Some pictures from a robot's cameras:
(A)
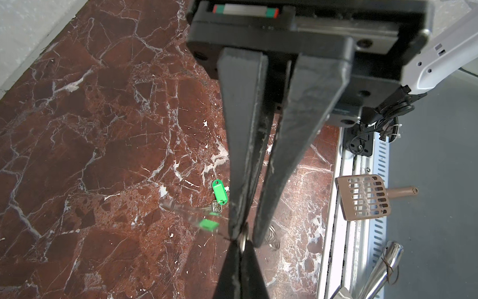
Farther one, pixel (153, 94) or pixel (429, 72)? pixel (153, 94)
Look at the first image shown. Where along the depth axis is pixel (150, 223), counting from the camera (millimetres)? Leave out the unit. 368
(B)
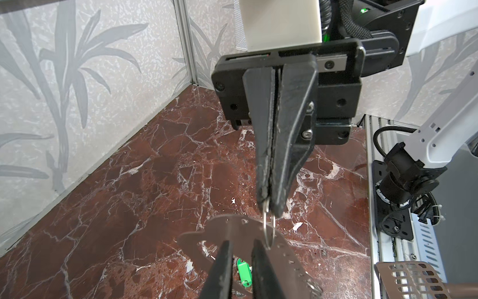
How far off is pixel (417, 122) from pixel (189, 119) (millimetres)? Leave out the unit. 787
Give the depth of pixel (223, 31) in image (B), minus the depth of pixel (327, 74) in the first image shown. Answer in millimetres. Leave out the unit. 643
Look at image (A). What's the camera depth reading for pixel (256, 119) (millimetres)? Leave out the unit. 80
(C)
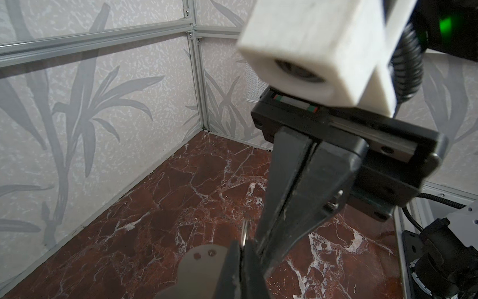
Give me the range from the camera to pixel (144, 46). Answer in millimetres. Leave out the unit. 572
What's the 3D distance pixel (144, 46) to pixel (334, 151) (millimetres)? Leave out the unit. 645
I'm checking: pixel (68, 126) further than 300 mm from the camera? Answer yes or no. yes
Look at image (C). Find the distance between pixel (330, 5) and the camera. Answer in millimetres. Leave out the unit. 41
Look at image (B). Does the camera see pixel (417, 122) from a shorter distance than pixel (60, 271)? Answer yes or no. no
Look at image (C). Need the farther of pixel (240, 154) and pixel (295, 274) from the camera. pixel (240, 154)
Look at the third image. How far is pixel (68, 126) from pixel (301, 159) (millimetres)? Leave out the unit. 567
